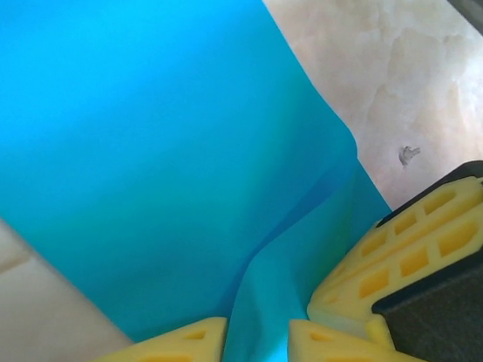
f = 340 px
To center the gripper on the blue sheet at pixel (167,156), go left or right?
Left!
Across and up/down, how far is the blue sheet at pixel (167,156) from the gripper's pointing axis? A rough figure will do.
Move 2 centimetres left and 4 centimetres up.
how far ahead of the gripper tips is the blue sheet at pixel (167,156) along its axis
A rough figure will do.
2 centimetres more.
